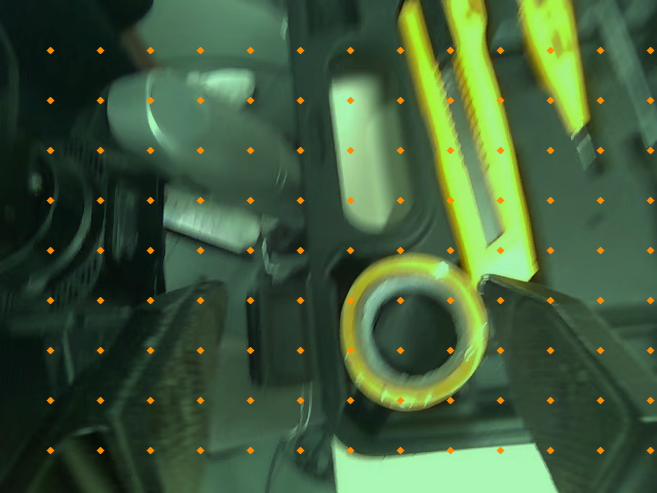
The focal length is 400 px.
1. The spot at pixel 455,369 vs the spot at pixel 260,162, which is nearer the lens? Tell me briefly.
The nearer one is the spot at pixel 455,369.
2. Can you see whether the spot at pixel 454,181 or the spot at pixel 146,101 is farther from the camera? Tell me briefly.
Looks like the spot at pixel 146,101.
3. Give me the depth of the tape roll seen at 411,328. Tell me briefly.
Roughly 0.145 metres from the viewpoint.
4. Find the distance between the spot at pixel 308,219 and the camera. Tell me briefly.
Estimated at 0.151 metres.
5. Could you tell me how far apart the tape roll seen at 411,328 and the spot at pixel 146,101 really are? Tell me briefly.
The distance is about 0.266 metres.
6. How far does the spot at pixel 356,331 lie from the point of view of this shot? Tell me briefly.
I'd estimate 0.139 metres.
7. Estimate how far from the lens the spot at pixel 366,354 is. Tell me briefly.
That's 0.138 metres.
